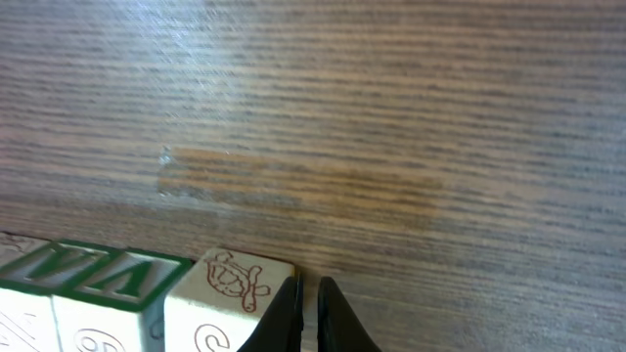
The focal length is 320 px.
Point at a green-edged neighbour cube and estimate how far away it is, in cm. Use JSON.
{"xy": [110, 307], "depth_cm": 8.9}
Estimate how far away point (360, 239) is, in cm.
10.1
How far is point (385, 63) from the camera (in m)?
0.09
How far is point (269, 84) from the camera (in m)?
0.09
